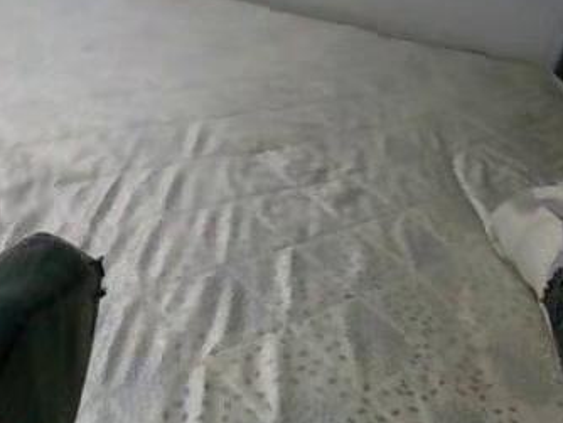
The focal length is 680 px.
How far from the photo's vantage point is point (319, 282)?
72.4 cm

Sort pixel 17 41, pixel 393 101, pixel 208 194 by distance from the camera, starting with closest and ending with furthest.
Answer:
pixel 208 194 → pixel 17 41 → pixel 393 101

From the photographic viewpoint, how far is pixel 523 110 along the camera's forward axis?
1273 mm

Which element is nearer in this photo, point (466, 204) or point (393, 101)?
point (466, 204)

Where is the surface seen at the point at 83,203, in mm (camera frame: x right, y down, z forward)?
(-213, -9, 742)

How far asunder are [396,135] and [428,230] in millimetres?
249

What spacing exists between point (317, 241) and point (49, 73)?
48.2 cm

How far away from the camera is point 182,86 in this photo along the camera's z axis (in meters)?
1.04

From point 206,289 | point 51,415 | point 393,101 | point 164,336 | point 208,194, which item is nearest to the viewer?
point 51,415

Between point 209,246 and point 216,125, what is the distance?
280mm

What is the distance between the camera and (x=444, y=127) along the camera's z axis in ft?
3.73

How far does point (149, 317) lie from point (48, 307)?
55.3cm

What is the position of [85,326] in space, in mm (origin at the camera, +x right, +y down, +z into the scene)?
(-28, 16, 97)

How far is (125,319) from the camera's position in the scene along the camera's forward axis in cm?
61.3

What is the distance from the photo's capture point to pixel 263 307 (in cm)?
67.0

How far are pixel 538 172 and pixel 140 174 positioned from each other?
2.044 ft

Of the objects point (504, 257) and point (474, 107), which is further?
point (474, 107)

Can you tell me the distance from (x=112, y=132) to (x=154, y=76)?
0.655ft

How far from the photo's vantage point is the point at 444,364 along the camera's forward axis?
66.4 cm

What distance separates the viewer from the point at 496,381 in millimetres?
664

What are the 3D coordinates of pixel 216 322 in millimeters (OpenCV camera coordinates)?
(-59, 104, 636)

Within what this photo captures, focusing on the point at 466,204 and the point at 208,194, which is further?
the point at 466,204

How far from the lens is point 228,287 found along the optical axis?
2.236ft
